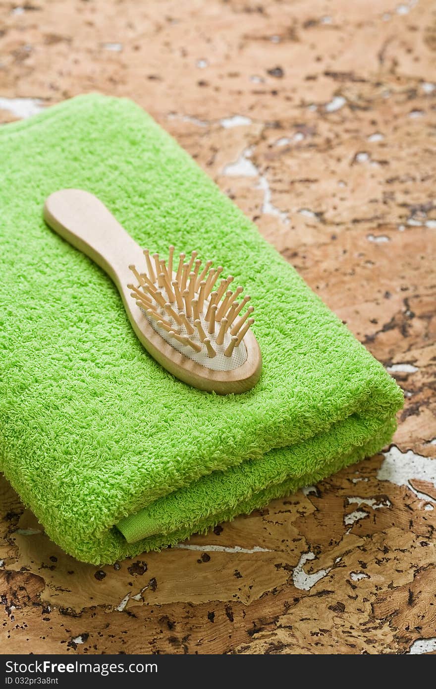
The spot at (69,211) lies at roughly 682mm from the camera.
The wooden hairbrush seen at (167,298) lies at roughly 626mm from the camera.
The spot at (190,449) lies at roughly 584mm from the camera.
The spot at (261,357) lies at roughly 618mm from the camera.
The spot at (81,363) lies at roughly 619mm from the camera.
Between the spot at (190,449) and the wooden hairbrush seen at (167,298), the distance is 88mm.
